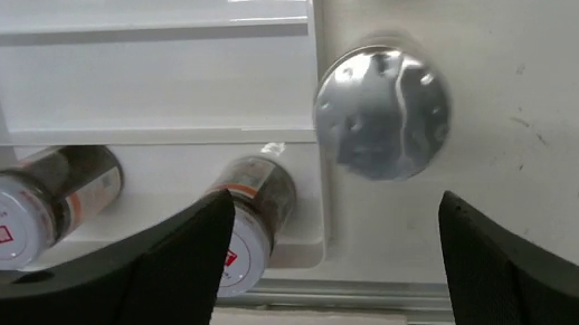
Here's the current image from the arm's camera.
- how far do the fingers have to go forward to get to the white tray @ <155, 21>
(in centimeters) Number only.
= 19.1
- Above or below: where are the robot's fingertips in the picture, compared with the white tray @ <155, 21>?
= below
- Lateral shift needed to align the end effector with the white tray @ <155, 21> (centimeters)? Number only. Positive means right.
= -13.9
